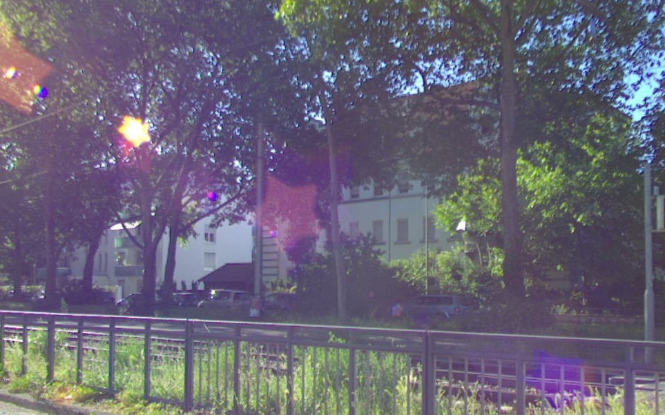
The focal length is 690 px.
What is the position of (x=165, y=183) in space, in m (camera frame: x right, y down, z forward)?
(-10.26, -1.43, 42.83)

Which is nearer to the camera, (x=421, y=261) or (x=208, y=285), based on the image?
(x=421, y=261)

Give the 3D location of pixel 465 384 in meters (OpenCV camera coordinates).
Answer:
(2.25, 2.90, 11.39)

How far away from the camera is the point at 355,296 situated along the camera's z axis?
29.5m

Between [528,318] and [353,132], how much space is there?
47.7ft

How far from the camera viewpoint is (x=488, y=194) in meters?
40.1

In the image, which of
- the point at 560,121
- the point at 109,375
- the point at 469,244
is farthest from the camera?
the point at 469,244

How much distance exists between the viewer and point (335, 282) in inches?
1165

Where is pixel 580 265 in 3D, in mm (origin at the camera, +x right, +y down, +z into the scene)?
(13579, 3068, 37444)

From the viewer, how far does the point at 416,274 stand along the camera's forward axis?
43880 millimetres

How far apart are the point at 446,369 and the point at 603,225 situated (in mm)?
25307

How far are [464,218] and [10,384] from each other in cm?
3863

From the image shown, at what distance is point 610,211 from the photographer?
127ft

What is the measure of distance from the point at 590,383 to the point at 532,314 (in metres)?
10.2

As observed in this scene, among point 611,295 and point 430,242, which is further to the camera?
point 430,242

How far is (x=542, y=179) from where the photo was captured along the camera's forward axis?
122ft

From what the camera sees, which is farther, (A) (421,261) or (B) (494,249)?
(A) (421,261)

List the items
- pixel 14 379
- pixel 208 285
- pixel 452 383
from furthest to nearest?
pixel 208 285
pixel 452 383
pixel 14 379

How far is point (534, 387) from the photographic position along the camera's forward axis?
416 inches

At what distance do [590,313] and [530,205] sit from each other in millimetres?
9275

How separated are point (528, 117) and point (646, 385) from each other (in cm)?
1566

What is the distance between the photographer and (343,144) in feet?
104

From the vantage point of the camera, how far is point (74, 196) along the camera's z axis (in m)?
45.5
